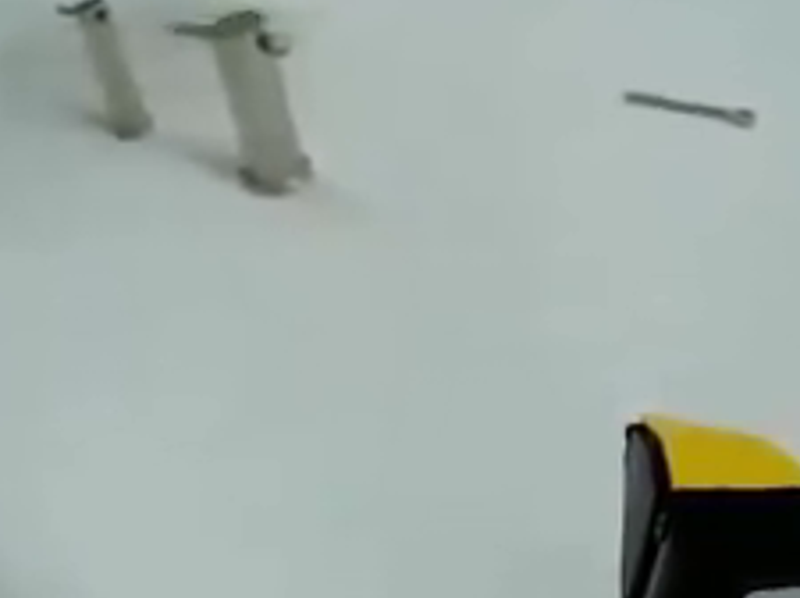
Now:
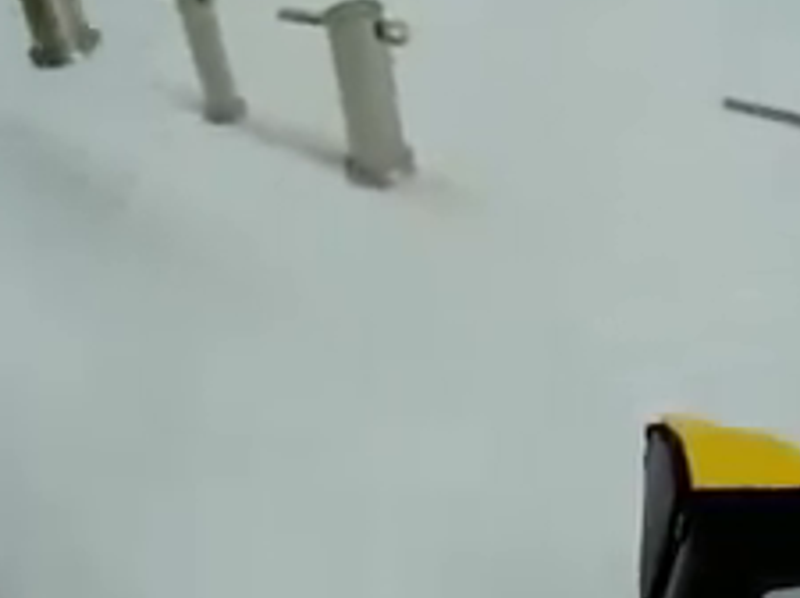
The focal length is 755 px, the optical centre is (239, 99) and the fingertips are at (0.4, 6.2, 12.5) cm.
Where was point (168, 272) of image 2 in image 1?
[72, 286]
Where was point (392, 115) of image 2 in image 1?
[285, 125]
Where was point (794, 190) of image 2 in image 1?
[702, 183]
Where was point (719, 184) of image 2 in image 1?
[623, 180]
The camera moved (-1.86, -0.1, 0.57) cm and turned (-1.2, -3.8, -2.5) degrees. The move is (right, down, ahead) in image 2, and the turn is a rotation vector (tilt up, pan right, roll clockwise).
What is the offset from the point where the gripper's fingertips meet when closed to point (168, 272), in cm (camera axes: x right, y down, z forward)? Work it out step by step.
Same point in image 1: (72, 286)
Lens distortion: too large to triangulate
Estimated depth: about 25.1 cm
Right of the camera: about -2.4 cm
Down from the camera: about 5.9 cm
Offset = (right, down, depth) - fingertips = (-2.4, 5.9, 25.1) - (0.4, 6.2, 12.5) = (-2.8, -0.3, 12.6) cm
Between the fingers? no
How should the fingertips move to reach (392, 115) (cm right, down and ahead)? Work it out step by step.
Same point in image 1: (285, 125)
Lens distortion: small
With the camera's turn undone = (285, 125) rotated by (1.2, 3.8, 2.5) degrees = (335, 112)
Disparity in x = 335 - 392 = -57 px
Pixels from centre = 335 - 239 = 96 px
Depth = (focal length * move right - pixels from centre * move ahead) / disparity = (755 * (-1.86) - 96 * 0.57) / (-57) = (-1404.3 - 54.72) / (-57) = -1459.02 / (-57) = 25.6 cm
Right of the camera = (x - centre x) * depth / focal length = (392 - 239) * 25.6 / 755 = 5.2 cm
Down from the camera = (y - centre y) * depth / focal length = (115 - 99) * 25.6 / 755 = 0.5 cm
Offset = (right, down, depth) - fingertips = (5.2, 0.5, 25.6) - (0.4, 6.2, 12.5) = (4.8, -5.7, 13.1) cm
Between the fingers? no
